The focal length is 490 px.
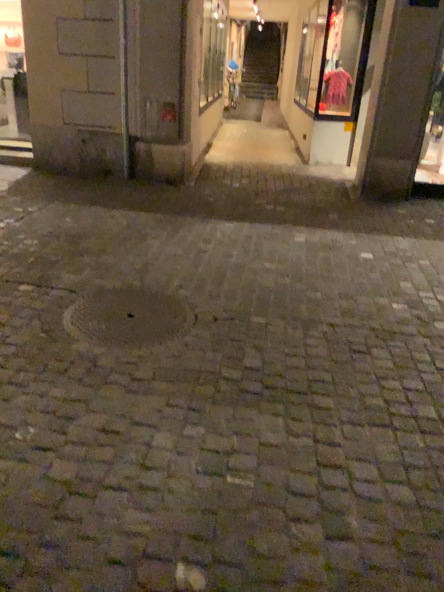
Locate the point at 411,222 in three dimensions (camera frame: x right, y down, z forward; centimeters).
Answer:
(187, -66, 480)

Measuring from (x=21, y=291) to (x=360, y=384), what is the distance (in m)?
2.02

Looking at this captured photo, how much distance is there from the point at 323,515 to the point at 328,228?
324cm

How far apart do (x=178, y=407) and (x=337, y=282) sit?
1763mm

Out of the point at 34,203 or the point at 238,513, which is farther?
the point at 34,203

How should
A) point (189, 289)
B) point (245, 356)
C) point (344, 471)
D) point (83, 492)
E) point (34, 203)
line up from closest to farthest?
point (83, 492), point (344, 471), point (245, 356), point (189, 289), point (34, 203)

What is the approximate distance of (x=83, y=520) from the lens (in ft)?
4.78

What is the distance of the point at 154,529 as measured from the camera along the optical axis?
4.75ft

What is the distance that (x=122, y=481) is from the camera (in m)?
1.61

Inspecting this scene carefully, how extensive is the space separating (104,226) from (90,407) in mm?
2422

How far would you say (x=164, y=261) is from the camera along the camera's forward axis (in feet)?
11.6

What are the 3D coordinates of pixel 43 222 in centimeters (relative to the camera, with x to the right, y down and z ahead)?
(-150, -57, 414)

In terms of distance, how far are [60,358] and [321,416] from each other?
121cm

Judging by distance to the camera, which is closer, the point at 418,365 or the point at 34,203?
the point at 418,365

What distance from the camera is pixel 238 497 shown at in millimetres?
1590

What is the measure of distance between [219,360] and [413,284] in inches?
69.1

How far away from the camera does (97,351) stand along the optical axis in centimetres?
236

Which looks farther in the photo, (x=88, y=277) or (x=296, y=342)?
(x=88, y=277)

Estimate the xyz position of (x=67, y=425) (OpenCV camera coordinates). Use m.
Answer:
(-0.58, 0.51, 1.84)

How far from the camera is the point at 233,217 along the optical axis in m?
4.57

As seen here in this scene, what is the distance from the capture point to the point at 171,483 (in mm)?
1620

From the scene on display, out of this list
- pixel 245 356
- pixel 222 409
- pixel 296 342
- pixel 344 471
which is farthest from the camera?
pixel 296 342

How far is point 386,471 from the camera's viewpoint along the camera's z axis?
1745 mm
